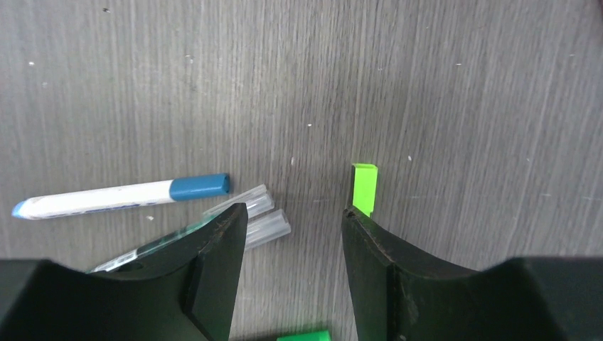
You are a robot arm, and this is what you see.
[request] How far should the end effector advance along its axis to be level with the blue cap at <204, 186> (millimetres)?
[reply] The blue cap at <204, 186> lies ahead of the gripper tips, along the gripper axis, by 19 mm.
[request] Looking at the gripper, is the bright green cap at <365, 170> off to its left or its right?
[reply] In the photo, the bright green cap at <365, 170> is found to the right of the gripper.
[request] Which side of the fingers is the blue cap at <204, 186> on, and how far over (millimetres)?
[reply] The side-to-side move that centers the gripper on the blue cap at <204, 186> is 47 mm left.
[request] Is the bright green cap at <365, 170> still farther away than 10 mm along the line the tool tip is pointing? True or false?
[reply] True
